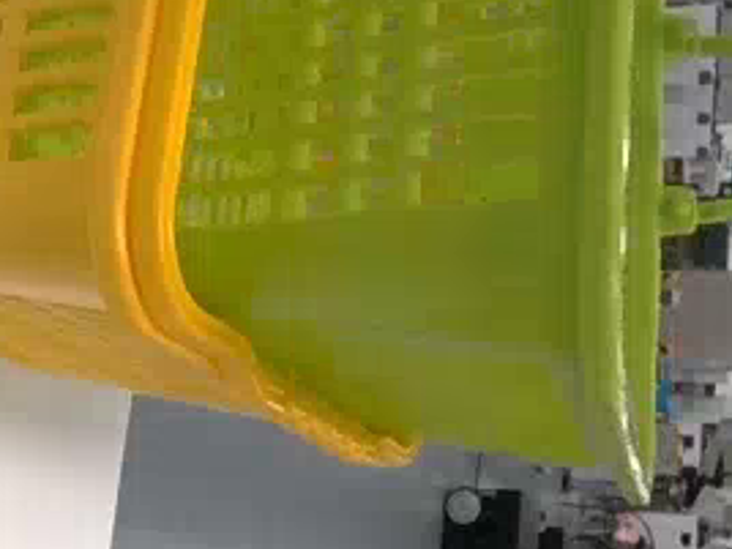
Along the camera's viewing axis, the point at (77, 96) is 0.27 metres out.
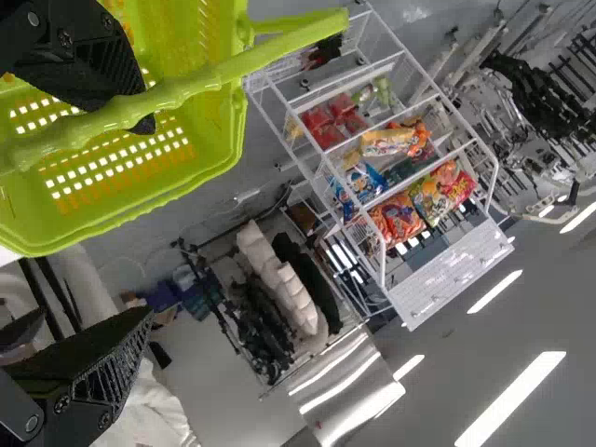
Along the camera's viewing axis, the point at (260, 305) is 3.28 metres out.
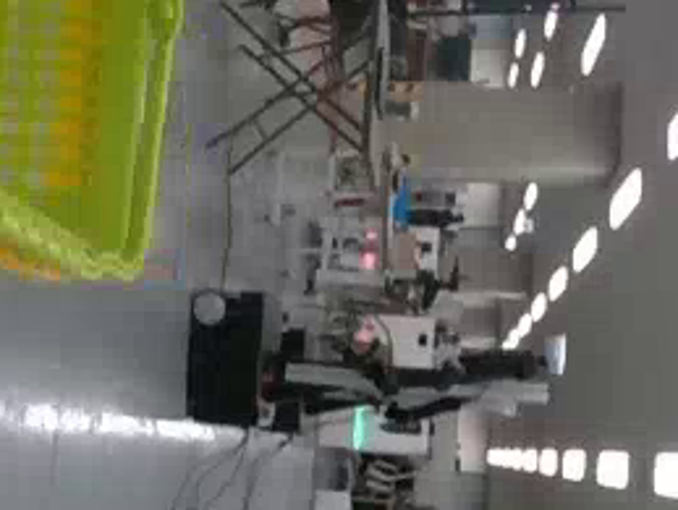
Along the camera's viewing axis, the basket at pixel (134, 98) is 0.48 metres out.
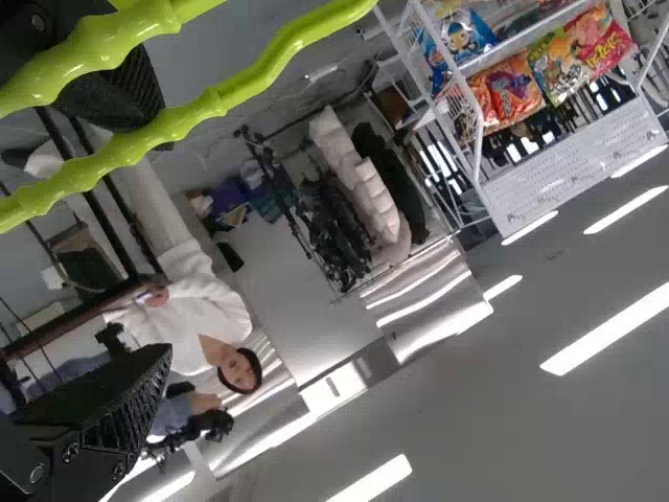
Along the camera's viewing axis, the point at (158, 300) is 1.81 metres out.
